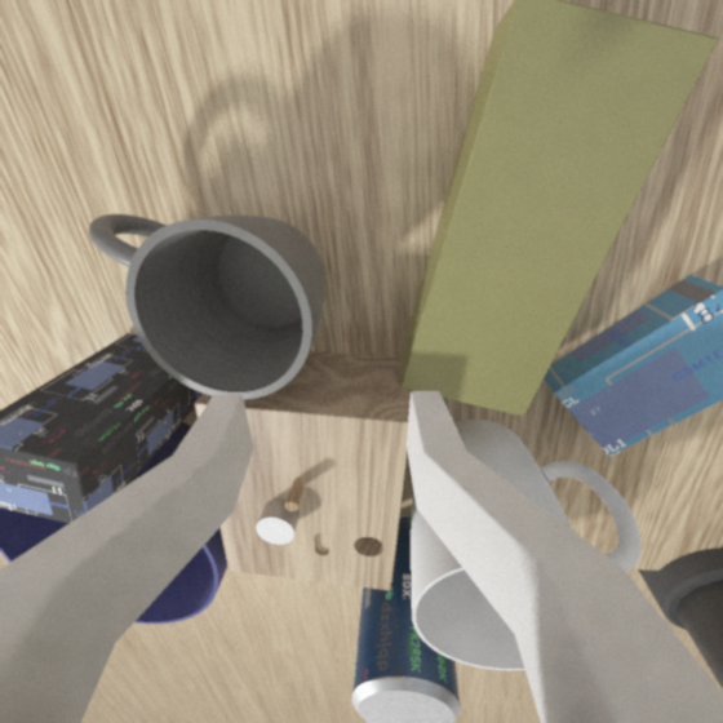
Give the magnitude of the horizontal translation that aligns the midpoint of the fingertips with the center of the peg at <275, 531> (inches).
5.1 inches
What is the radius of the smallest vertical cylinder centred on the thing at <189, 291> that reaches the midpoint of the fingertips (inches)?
2.4 inches
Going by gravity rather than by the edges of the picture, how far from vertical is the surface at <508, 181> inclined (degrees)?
90°
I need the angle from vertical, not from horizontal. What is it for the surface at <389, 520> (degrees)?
90°
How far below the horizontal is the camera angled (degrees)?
62°
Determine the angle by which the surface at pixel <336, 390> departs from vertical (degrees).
0°
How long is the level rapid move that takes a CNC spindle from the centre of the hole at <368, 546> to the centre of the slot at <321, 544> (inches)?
1.2 inches
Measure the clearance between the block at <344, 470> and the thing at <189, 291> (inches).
0.3 inches
